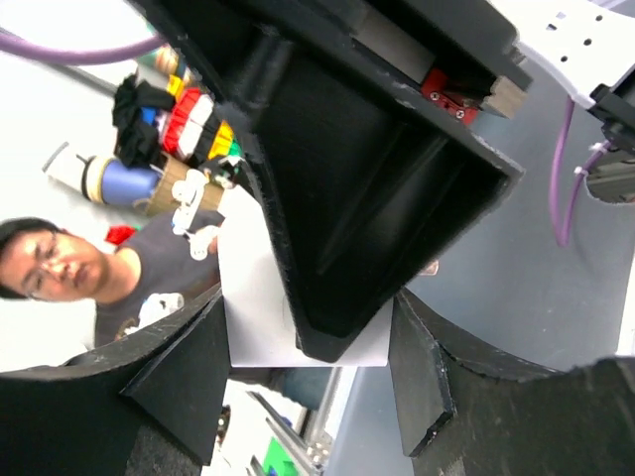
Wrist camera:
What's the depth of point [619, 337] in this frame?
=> Its depth is about 37.1 cm.
